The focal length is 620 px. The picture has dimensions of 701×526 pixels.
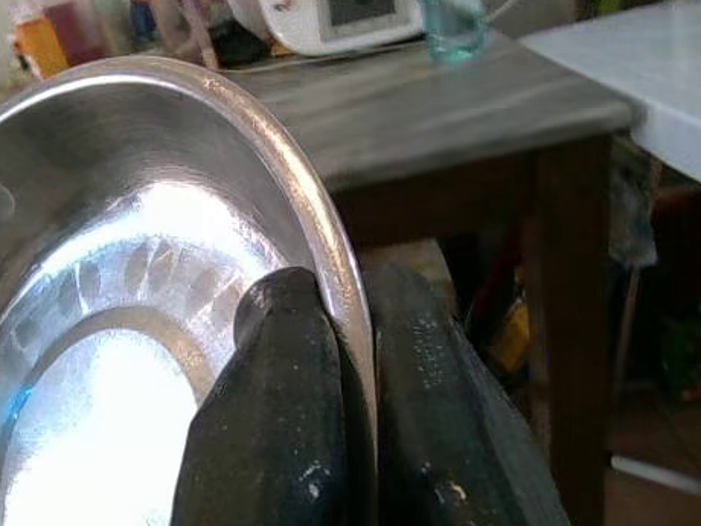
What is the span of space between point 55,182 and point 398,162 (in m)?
0.329

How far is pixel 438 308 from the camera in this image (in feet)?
0.267

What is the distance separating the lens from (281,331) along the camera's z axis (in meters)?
0.073

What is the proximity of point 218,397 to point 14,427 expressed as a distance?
0.122 m

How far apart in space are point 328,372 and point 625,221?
0.760 meters

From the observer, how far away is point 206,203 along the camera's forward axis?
0.141m

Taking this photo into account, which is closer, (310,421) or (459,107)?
(310,421)

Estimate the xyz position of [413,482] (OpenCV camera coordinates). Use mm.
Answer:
(6, 21, 61)

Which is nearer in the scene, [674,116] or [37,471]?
[37,471]

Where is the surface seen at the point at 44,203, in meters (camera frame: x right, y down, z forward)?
(-0.081, -0.016, 0.158)

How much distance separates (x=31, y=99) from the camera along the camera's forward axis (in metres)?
0.134

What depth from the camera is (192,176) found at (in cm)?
14.0

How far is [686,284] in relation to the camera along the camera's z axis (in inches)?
36.99

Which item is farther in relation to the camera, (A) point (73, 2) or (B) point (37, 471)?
(A) point (73, 2)

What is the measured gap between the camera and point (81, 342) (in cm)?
15.6

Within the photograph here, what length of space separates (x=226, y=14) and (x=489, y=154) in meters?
0.639

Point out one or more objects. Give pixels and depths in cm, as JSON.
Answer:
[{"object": "round shiny steel plate", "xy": [102, 410], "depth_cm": 14.5}]

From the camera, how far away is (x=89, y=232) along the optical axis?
0.526 ft
